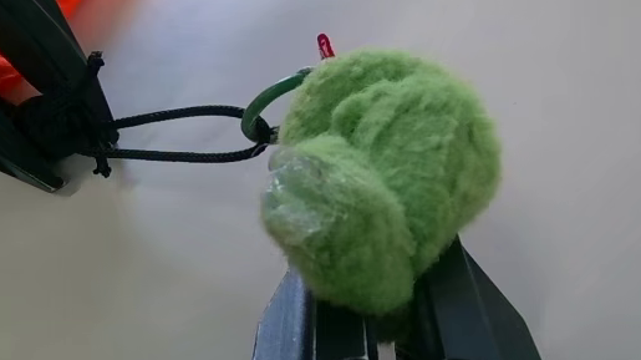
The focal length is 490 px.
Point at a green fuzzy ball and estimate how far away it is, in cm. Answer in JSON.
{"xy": [386, 165], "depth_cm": 6.6}
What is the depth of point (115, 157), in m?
0.14
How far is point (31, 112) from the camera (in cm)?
12.5
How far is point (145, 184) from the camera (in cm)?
13.6
